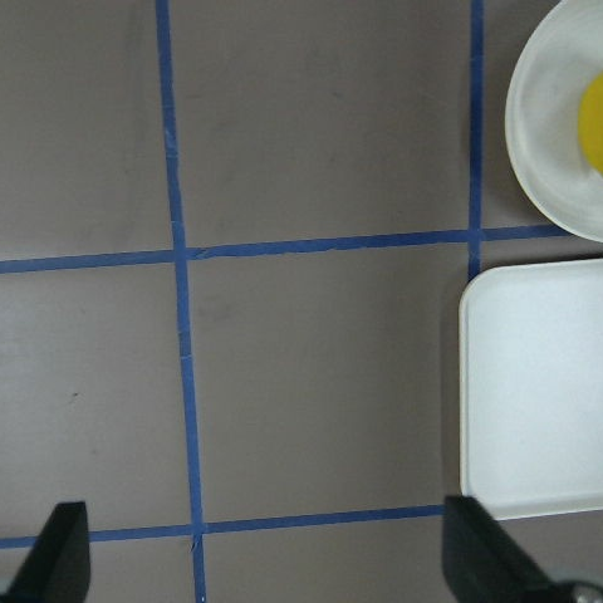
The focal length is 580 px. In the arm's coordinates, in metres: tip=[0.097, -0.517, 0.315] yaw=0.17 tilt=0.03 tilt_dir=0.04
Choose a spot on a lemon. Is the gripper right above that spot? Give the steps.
Lemon: at (599, 99)
Where the gripper would land: (222, 327)
Error right in the picture ≈ 0.273 m
Error up in the picture ≈ 0.165 m
Picture right, in the arm's axes = (cos(yaw), sin(yaw)) = (cos(0.17), sin(0.17)) = (0.986, 0.169)
Picture up, in the arm's axes = (-sin(yaw), cos(yaw)) = (-0.169, 0.986)
Move = error right · picture right + error up · picture up = 0.273 · (0.986, 0.169) + 0.165 · (-0.169, 0.986) = (0.241, 0.209) m
Goal = tip + move = (0.097, -0.517) + (0.241, 0.209) = (0.338, -0.308) m
Distance to move = √(0.241² + 0.209²) = 0.319 m
Lined up (within 0.02 m)? 0.319 ≥ 0.02, so no
